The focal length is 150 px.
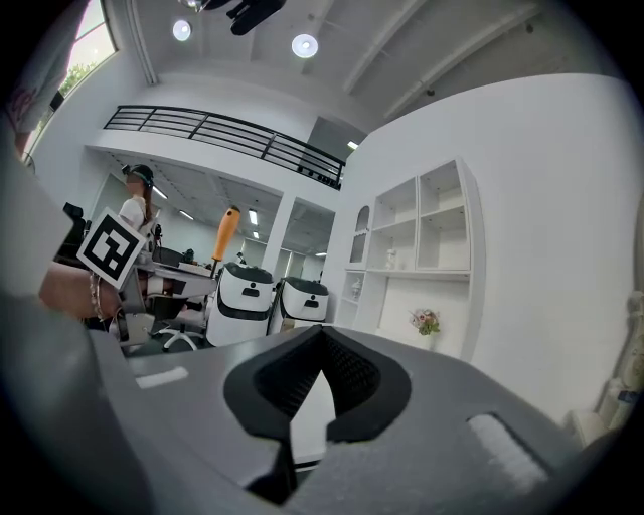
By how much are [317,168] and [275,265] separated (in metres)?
2.12

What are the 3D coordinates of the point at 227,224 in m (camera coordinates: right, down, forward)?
(-0.157, -0.047, 0.227)

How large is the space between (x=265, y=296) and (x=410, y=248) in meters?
1.37

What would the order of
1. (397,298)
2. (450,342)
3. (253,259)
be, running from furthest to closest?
(253,259)
(397,298)
(450,342)

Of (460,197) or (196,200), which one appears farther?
(196,200)

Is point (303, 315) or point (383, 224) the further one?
point (303, 315)

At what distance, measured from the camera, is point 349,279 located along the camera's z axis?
1300mm

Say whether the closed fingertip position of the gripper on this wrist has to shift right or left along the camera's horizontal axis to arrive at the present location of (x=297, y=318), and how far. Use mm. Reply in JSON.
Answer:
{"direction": "left", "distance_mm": 255}

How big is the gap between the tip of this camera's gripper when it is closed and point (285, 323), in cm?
128.5

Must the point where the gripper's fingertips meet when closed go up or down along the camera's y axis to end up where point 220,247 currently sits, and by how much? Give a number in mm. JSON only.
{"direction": "up", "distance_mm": 61}

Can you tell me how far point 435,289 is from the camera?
79.2cm

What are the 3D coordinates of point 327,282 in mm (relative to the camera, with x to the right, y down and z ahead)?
(71, 422, 2173)

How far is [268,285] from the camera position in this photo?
1.48 m

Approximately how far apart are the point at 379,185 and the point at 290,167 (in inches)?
72.78

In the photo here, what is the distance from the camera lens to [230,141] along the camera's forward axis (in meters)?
2.12

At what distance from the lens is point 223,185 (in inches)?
110.02

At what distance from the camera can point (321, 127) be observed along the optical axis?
334.7 centimetres

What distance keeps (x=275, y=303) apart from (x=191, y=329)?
3.492 feet

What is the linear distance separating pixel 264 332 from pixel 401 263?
4.829 ft

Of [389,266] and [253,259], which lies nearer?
[389,266]

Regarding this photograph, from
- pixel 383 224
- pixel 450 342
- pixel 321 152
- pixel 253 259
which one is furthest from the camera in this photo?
pixel 253 259

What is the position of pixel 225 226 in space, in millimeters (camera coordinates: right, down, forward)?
(-160, -43, 226)

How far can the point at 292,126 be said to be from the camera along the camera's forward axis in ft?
9.15

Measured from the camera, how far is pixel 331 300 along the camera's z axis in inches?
75.18

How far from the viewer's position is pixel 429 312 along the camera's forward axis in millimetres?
639

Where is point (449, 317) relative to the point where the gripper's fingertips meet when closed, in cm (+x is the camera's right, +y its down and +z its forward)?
(70.5, 30.3, 55.4)

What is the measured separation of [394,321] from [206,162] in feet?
10.36
